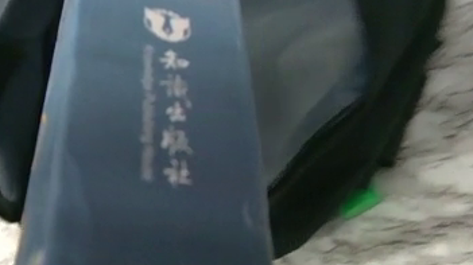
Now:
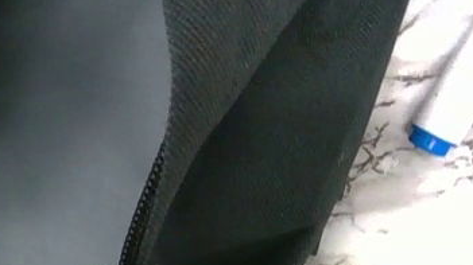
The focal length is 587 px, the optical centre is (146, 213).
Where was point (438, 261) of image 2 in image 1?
out of view
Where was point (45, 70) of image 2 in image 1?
[256, 78]
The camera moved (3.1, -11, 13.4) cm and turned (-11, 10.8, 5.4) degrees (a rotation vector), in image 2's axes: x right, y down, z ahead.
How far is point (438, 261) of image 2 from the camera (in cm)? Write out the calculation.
In image 1: out of view, so can't triangulate
Depth by eye ~ 19.5 cm
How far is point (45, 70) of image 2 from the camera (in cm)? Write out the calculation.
In image 1: (256, 78)
Lens distortion: small
Corrected for the turn = (256, 78) rotated by (11, -10.8, -5.4) degrees = (128, -50)
Disparity in y = -50 - 70 = -120 px
Pixels from centre = -50 - 213 = -263 px
Depth = (focal length * move down - pixels from centre * move ahead) / disparity = (587 * (-11) - (-263) * 13.4) / (-120) = (-6457 - (-3524.2)) / (-120) = -2932.8 / (-120) = 24.4 cm
